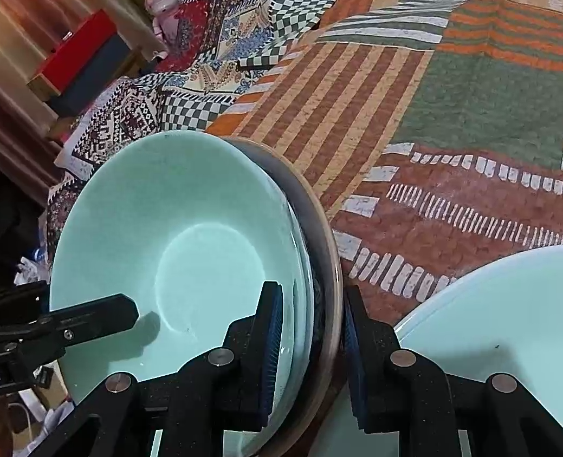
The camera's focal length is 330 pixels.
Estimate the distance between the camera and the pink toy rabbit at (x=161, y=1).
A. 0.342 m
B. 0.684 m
B. 0.684 m
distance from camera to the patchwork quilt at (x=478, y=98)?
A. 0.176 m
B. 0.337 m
A. 0.176 m
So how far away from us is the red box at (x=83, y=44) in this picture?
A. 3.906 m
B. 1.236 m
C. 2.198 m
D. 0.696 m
D. 0.696 m
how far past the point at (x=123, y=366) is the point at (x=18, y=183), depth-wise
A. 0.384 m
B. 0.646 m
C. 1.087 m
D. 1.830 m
C. 1.087 m
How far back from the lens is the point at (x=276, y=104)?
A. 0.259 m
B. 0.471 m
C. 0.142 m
A. 0.259 m
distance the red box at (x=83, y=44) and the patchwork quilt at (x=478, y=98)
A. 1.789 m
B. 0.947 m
B. 0.947 m
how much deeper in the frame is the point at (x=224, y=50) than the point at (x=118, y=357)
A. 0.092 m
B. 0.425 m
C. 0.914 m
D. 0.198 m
B. 0.425 m
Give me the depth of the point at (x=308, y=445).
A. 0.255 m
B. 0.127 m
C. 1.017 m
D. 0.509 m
B. 0.127 m
